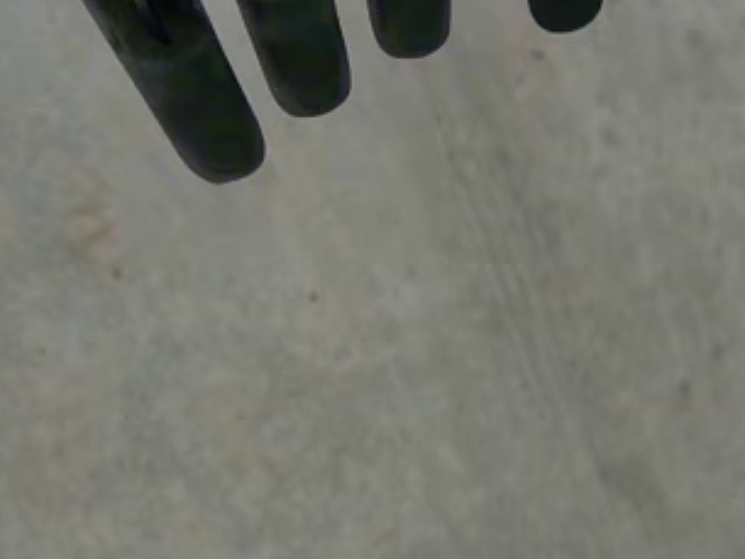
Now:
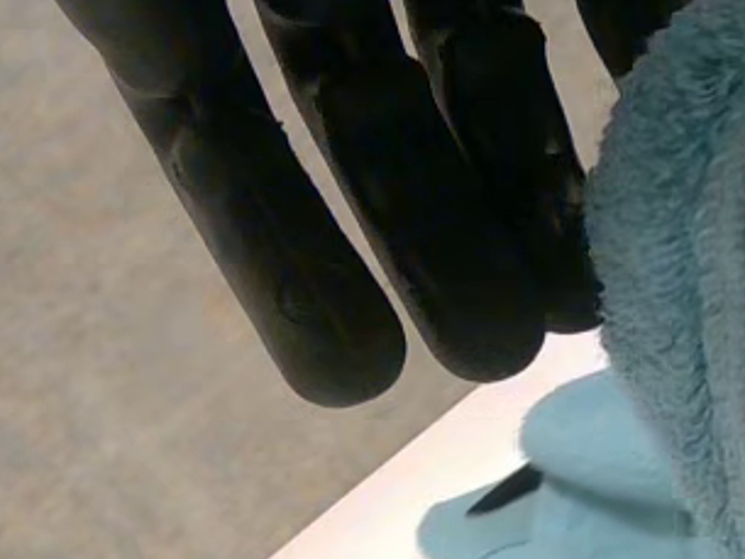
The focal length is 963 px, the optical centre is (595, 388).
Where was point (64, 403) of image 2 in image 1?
out of view
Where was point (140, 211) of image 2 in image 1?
[103, 507]
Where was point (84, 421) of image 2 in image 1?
out of view
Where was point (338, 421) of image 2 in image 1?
out of view
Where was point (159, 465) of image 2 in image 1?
out of view
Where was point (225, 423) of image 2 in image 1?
out of view
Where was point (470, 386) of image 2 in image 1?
out of view
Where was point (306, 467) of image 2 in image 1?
out of view
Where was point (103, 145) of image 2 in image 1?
[90, 437]
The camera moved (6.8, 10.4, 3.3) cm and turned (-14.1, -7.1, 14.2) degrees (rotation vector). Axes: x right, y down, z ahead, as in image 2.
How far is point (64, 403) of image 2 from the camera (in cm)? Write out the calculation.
Match in image 1: out of view, so can't triangulate
Depth by eye: about 64.6 cm
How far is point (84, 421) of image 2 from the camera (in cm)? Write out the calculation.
Match in image 1: out of view, so can't triangulate
Depth by eye: about 65.2 cm
